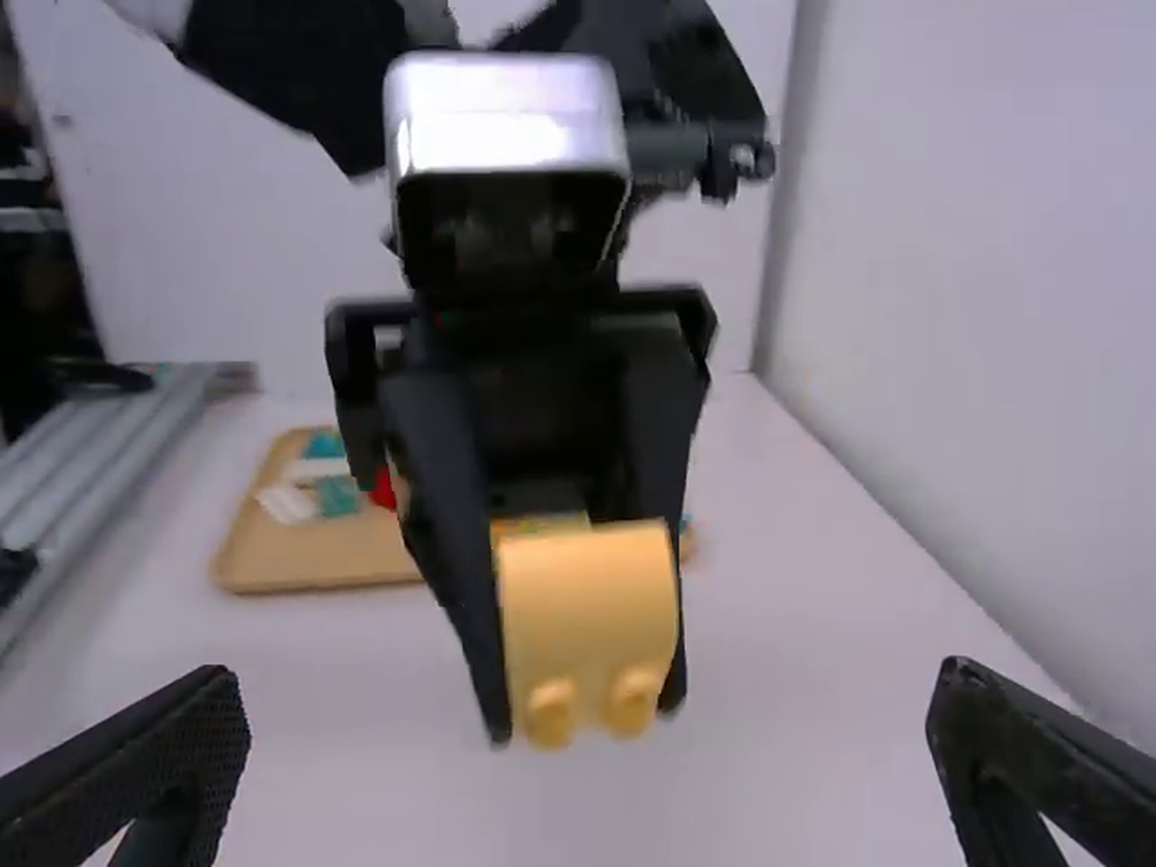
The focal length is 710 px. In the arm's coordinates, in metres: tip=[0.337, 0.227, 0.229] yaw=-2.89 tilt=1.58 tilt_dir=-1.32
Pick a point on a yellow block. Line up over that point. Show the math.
Yellow block: at (587, 624)
Going straight down, the gripper lands: below the picture
Error right in the picture ≈ 0.000 m
Error up in the picture ≈ 0.029 m
Picture right, in the arm's axes = (cos(yaw), sin(yaw)) = (cos(-2.89), sin(-2.89)) = (-0.969, -0.249)
Picture up, in the arm's axes = (-sin(yaw), cos(yaw)) = (0.249, -0.969)
Move = error right × picture right + error up × picture up = 0.000 × (-0.969, -0.249) + 0.029 × (0.249, -0.969) = (0.007, -0.028) m
New position = tip + move = (0.337, 0.227) + (0.007, -0.028) = (0.344, 0.199) m
Distance to move = √(0.007² + (-0.028)²) = 0.029 m
Lined up before the move (within 0.02 m)? 0.029 ≥ 0.02, so no
